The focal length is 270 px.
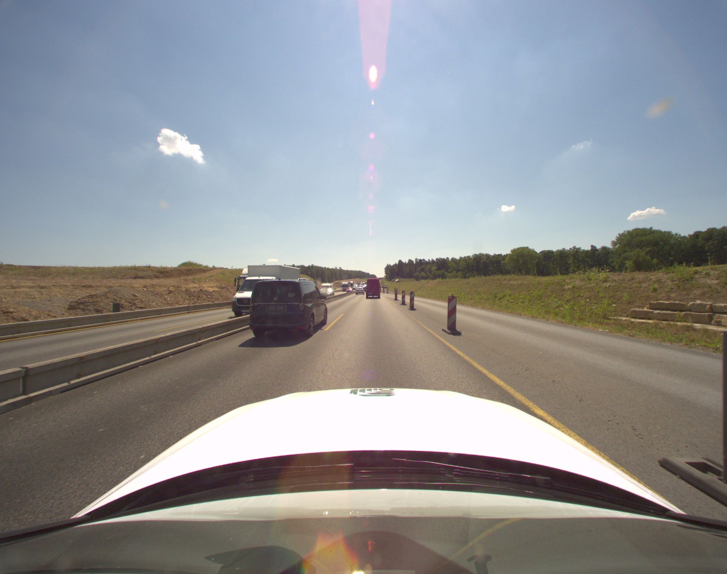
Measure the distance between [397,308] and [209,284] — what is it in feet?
214

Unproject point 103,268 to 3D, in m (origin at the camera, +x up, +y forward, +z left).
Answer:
(3.99, 63.12, 61.46)

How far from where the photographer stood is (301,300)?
7518 millimetres

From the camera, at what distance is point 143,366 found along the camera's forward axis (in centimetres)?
538

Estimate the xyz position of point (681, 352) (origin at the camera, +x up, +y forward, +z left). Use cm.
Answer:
(-147, 603, -693)

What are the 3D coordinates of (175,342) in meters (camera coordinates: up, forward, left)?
(-1.35, 6.56, 4.65)

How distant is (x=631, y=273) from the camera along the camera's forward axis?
638 inches

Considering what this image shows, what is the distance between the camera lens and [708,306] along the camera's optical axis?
32.0ft

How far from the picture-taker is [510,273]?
26.9 metres

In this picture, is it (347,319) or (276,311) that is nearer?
(276,311)

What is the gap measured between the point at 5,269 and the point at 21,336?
7020 cm

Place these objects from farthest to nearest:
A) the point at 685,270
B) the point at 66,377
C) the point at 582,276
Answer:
the point at 582,276
the point at 685,270
the point at 66,377

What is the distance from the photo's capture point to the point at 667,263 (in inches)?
519

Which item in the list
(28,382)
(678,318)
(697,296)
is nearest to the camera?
(28,382)

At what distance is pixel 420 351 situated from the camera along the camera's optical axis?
6315mm

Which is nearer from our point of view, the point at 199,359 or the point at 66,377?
the point at 66,377

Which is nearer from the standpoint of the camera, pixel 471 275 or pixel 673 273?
pixel 673 273

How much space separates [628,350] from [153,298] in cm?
2804

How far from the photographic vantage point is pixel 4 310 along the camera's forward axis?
513 inches

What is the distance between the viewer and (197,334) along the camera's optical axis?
7358mm

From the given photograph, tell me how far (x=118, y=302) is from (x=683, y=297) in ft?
103

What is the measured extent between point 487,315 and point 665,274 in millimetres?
8197

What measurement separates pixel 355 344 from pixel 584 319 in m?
12.7
